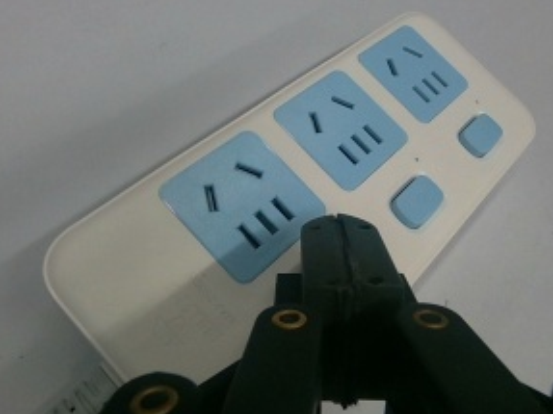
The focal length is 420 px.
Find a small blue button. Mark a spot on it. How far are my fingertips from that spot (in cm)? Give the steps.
Where the fingertips would meet: at (332, 253), depth ≈ 11.4 cm
Small blue button: at (417, 201), depth ≈ 12.8 cm
Forward = object depth − fingertip depth = 12.8 − 11.4 = 1.4 cm
Right of the fingertips ≈ 2.7 cm
Down from the fingertips ≈ -1.5 cm
Total distance = √(forward² + right² + down²) = √(1.4² + 2.7² + (-1.5)²) = 3.4 cm
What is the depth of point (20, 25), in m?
0.148
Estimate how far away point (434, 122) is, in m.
0.144
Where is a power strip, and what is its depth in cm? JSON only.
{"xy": [386, 141], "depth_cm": 13.5}
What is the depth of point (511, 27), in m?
0.230
